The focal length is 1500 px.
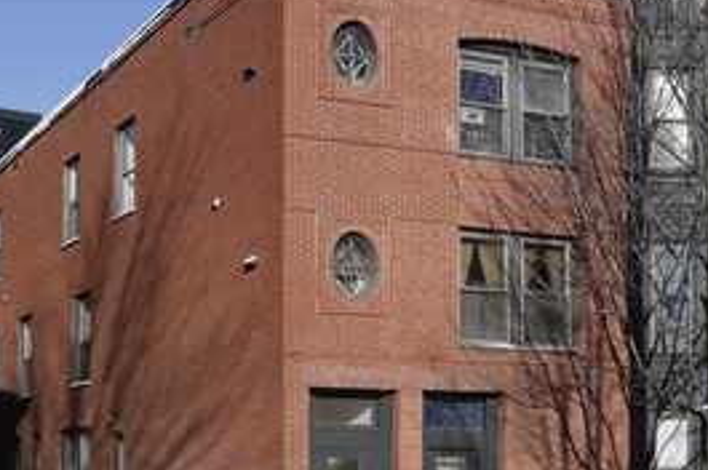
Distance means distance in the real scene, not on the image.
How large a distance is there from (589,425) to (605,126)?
5071mm

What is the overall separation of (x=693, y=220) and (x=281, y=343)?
22.1 ft

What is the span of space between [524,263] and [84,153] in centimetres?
1206

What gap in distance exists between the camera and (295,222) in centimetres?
2315

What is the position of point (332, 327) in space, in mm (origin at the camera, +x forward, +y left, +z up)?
(23298, 322, -1423)

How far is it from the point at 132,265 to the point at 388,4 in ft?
28.0

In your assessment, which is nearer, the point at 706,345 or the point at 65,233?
the point at 706,345

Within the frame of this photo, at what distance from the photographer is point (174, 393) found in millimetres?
26956

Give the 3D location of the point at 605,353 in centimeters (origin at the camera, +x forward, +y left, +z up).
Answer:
(2532, -427, -202)

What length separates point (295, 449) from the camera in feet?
74.6

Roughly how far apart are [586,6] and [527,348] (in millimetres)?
6066

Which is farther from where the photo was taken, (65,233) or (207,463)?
(65,233)

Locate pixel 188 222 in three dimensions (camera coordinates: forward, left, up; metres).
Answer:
(27.02, 2.94, 0.22)

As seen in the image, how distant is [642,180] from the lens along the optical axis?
24.4 meters

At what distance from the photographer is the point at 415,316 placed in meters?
24.0

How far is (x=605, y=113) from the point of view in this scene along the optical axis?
25476 millimetres

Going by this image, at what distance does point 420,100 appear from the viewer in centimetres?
2436

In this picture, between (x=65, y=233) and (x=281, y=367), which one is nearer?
(x=281, y=367)

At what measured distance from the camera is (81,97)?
3333 centimetres

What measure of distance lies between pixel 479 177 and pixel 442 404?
379 cm

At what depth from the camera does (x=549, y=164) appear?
2521 centimetres
